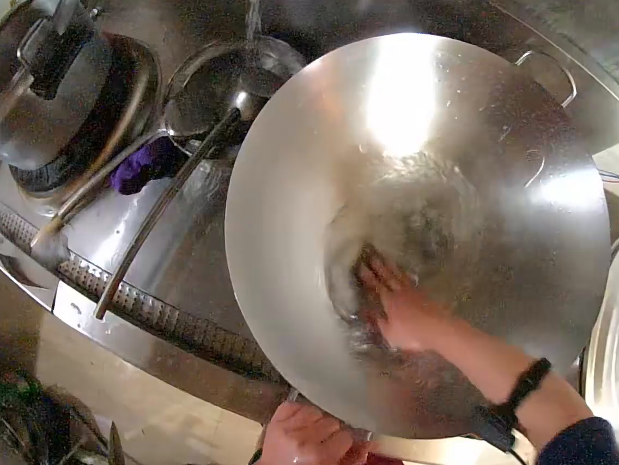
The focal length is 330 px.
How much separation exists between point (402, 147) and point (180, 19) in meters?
0.684

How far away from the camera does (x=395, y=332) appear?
441 millimetres

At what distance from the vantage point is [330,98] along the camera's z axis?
1.556ft

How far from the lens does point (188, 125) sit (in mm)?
605

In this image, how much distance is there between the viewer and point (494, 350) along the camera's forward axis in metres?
0.400

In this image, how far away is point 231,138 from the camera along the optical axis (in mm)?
595

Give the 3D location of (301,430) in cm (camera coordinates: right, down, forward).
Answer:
(-1.7, 20.3, 30.4)

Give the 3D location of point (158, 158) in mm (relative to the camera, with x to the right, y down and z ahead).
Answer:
(-303, -147, 603)

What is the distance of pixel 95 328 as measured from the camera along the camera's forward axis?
0.541m

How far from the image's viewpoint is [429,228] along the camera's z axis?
1.824 ft

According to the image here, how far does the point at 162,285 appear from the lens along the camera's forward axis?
0.598 metres

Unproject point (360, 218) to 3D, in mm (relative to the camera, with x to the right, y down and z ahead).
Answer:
(84, -23, 553)

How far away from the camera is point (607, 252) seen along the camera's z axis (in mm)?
388
